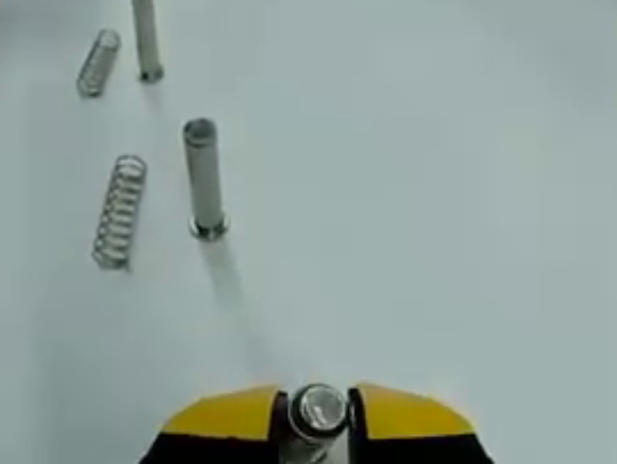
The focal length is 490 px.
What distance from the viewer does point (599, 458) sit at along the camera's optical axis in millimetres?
158

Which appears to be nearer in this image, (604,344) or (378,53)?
(604,344)

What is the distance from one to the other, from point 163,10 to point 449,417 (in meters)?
0.325

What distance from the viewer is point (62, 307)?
177 millimetres

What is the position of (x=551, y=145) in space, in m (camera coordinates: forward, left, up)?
(0.267, -0.149, 0.050)

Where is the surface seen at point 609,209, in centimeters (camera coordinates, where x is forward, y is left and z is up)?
(24.0, -17.2, 0.9)

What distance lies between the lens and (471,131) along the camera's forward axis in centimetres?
26.5

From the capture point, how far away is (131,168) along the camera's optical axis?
0.222m

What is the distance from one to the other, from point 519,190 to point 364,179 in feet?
0.281

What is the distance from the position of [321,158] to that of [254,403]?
0.515 feet

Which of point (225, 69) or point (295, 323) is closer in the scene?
point (295, 323)

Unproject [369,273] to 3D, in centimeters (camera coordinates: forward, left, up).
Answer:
(20.3, -2.5, -1.7)

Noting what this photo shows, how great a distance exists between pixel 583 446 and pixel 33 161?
289mm

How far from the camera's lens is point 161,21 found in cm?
30.3

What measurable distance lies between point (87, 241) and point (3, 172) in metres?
0.071

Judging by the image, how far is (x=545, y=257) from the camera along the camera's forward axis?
8.53 inches

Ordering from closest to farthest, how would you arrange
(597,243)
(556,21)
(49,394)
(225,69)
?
(49,394) < (597,243) < (225,69) < (556,21)

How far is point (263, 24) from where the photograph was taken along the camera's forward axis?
311 mm

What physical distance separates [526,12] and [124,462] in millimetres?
444

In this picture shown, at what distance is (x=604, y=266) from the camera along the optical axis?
216 mm

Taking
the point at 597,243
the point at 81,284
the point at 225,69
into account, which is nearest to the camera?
the point at 81,284

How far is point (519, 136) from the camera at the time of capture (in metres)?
0.267
